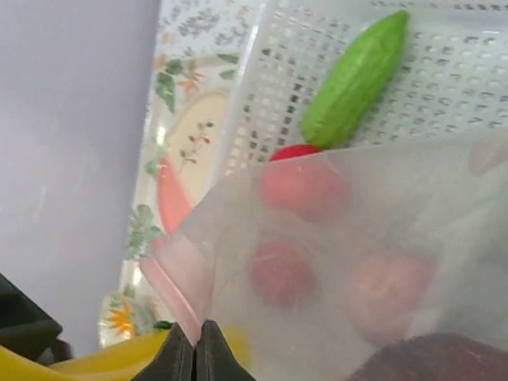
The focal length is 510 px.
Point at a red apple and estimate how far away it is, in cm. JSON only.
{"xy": [385, 290], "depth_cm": 30.1}
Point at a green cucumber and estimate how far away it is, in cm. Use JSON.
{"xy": [364, 69], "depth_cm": 41.7}
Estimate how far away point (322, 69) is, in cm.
47.9
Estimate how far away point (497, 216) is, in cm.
29.9
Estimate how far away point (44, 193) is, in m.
0.81
